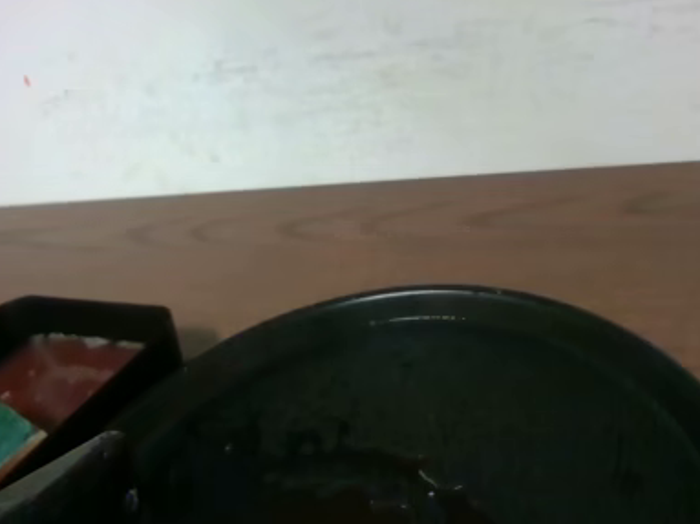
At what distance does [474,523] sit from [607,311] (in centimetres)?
18.3

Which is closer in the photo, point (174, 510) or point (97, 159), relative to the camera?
point (174, 510)

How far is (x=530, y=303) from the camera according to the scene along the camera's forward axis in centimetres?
36.5

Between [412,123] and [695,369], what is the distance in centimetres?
37.7

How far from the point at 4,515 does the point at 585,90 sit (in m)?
0.56

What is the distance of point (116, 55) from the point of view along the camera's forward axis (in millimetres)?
686

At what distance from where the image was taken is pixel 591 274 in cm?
41.7

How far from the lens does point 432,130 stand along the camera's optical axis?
1.979 feet

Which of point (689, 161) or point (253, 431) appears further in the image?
point (689, 161)

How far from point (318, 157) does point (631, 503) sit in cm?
49.7

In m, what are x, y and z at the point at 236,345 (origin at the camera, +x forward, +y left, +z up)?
(0.408, 0.074, -0.056)

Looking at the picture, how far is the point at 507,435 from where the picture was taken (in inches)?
11.80

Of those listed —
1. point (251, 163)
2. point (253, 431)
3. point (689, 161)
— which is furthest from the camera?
point (251, 163)

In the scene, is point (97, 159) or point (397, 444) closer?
point (397, 444)

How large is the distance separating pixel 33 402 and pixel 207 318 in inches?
5.10

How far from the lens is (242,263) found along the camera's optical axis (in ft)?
1.84

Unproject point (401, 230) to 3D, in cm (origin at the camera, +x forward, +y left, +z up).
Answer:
(54.6, -4.9, 2.9)

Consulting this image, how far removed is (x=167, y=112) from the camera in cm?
70.2

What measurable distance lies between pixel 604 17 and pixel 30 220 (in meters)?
0.72

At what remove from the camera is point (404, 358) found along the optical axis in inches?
14.68

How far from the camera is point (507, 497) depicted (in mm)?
270

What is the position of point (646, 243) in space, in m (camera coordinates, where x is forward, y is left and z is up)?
(0.435, -0.229, 0.014)

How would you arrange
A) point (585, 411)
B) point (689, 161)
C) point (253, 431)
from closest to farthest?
point (585, 411) → point (253, 431) → point (689, 161)
